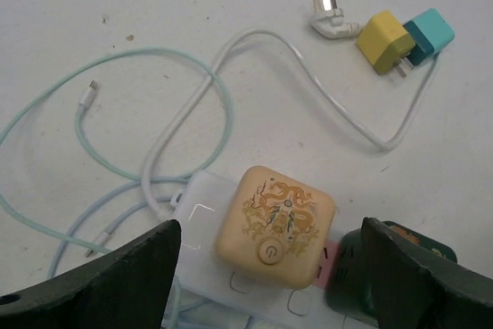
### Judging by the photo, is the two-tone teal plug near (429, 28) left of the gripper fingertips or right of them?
Right.

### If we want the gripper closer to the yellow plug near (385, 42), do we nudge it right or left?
Right.

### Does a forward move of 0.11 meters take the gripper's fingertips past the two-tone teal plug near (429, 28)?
No.

